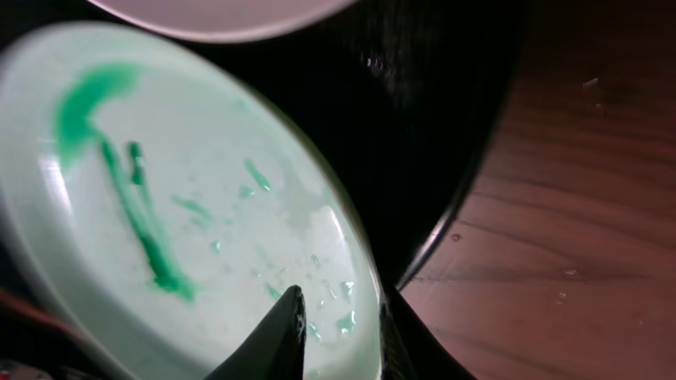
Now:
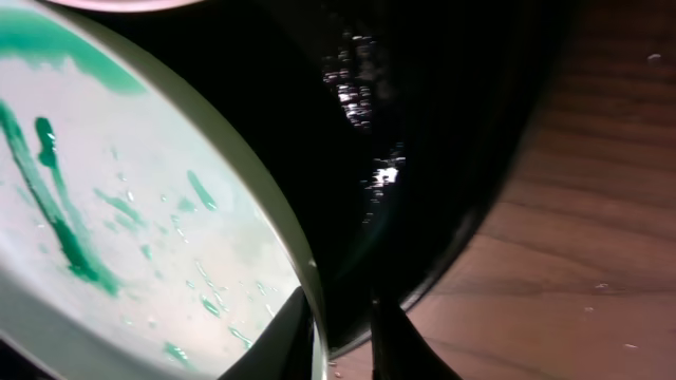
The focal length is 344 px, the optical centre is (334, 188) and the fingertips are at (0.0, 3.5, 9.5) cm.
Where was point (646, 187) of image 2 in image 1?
[595, 184]
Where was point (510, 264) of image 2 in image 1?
[494, 252]
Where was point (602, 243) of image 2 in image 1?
[567, 233]
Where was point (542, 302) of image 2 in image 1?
[522, 288]
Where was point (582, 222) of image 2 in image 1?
[549, 214]
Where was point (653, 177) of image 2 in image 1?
[599, 176]
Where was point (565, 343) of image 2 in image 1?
[545, 328]
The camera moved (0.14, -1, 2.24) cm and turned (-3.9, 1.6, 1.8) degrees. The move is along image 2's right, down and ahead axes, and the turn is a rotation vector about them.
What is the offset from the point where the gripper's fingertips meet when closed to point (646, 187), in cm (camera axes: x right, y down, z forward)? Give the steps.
Same point in image 1: (595, 184)
Lens distortion: small
Corrected for the turn = (595, 184) rotated by (3.9, -1.6, -1.8) degrees = (581, 153)
Disparity in x = 581 − 646 = -65 px
Pixels from centre = 581 − 334 = 247 px
Depth = (focal length × move right − pixels from centre × move ahead) / disparity = (344 × 0.14 − 247 × 2.24) / (-65) = (48.16 − 553.28) / (-65) = -505.12 / (-65) = 7.8 cm
Right of the camera = (x − centre x) × depth / focal length = (646 − 334) × 7.8 / 344 = 7.1 cm
Down from the camera = (y − centre y) × depth / focal length = (187 − 188) × 7.8 / 344 = 0.0 cm
From the fingertips = (right, down, depth) − fingertips = (7.1, 0.0, 7.8) − (0.0, 3.5, 9.5) = (7.1, -3.5, -1.7) cm
Between the fingers? no
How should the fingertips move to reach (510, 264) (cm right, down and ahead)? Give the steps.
Same point in image 1: (494, 252)
Lens distortion: small
Corrected for the turn = (494, 252) rotated by (3.9, -1.6, -1.8) degrees = (483, 223)
Disparity in y = 223 − 264 = -41 px
Pixels from centre = 223 − 188 = 35 px
Depth = (focal length × move down − pixels from centre × move ahead) / disparity = (344 × (-1) − 35 × 2.24) / (-41) = (-344 − 78.4) / (-41) = -422.4 / (-41) = 10.3 cm
Right of the camera = (x − centre x) × depth / focal length = (510 − 334) × 10.3 / 344 = 5.3 cm
Down from the camera = (y − centre y) × depth / focal length = (264 − 188) × 10.3 / 344 = 2.3 cm
From the fingertips = (right, down, depth) − fingertips = (5.3, 2.3, 10.3) − (0.0, 3.5, 9.5) = (5.3, -1.2, 0.8) cm
Between the fingers? no
